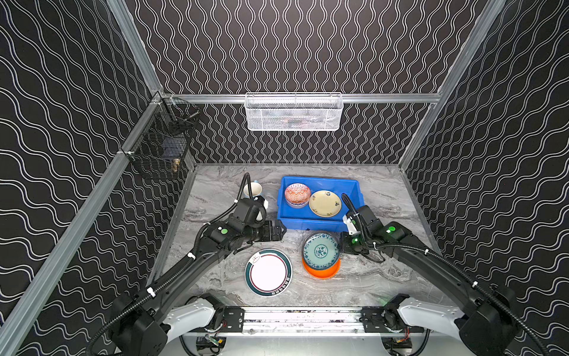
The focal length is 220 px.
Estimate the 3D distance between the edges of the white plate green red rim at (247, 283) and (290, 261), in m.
0.179
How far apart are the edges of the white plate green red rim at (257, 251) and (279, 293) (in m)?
0.180
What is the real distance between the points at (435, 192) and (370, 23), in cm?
73.4
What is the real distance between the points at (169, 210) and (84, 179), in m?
0.453
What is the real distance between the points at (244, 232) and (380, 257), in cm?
59.7
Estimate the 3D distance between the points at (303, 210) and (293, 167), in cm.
30.5
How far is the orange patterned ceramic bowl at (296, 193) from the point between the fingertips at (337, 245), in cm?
33.0
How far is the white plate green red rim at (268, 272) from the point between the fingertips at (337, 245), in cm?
28.4
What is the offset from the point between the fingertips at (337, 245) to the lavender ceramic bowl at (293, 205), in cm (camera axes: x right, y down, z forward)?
-15.6, -13.2, 16.8
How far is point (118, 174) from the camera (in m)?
0.677
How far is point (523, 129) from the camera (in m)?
0.613
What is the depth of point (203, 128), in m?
1.094
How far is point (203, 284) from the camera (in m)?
0.837
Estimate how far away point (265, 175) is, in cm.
118.0
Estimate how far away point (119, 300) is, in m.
0.405
